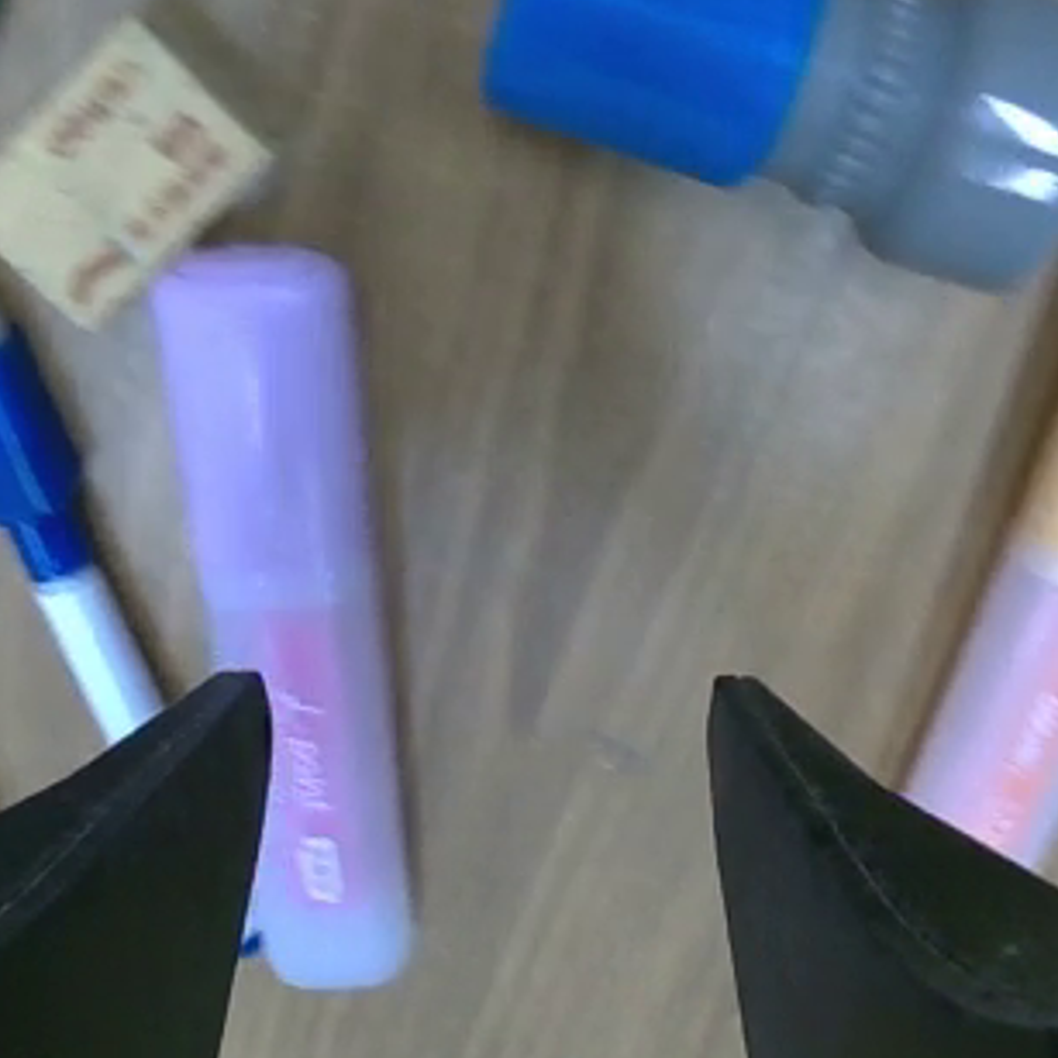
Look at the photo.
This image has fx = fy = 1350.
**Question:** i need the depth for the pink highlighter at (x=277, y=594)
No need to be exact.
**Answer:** Roughly 0.18 m

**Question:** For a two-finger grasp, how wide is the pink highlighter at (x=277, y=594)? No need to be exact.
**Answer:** Roughly 0.02 m

